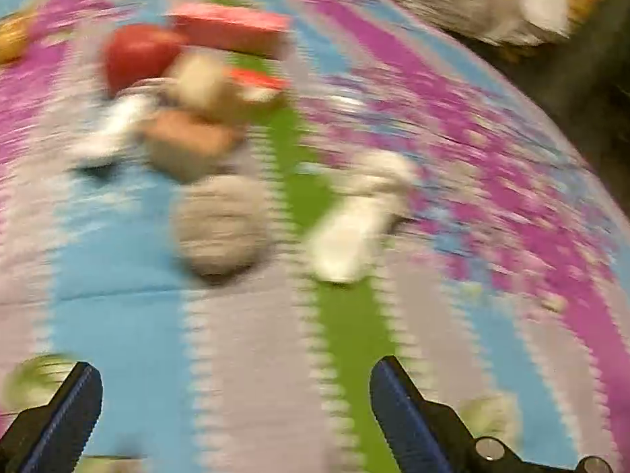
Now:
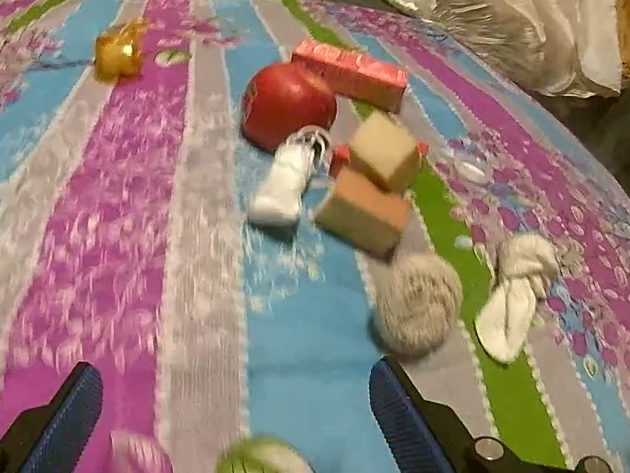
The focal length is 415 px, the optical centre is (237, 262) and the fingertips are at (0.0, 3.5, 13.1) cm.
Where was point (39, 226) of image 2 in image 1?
out of view
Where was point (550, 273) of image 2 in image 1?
[407, 190]
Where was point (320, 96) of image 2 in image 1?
[164, 48]
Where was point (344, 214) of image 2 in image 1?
[161, 149]
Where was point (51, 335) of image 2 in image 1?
out of view
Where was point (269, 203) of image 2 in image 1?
[83, 148]
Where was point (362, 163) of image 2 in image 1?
[184, 100]
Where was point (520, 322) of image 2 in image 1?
[364, 242]
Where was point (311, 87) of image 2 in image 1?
[158, 42]
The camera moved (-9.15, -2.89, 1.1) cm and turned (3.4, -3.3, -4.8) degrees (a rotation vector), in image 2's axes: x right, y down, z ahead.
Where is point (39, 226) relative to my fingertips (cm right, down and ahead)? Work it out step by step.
In image 1: out of view, so can't triangulate
Estimated depth ≈ 22.8 cm
Right of the camera ≈ -11.9 cm
Down from the camera ≈ -2.2 cm
Offset = (right, down, depth) − fingertips = (-11.9, -2.2, 22.8) − (0.0, 3.5, 13.1) = (-11.9, -5.7, 9.7) cm
Between the fingers? no
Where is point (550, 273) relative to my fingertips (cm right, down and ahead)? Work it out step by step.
In image 1: (407, 190)
Lens distortion: too large to triangulate
Estimated depth ≈ 21.9 cm
Right of the camera ≈ 20.9 cm
Down from the camera ≈ 0.7 cm
Offset = (right, down, depth) − fingertips = (20.9, 0.7, 21.9) − (0.0, 3.5, 13.1) = (20.9, -2.8, 8.8) cm
Between the fingers? no
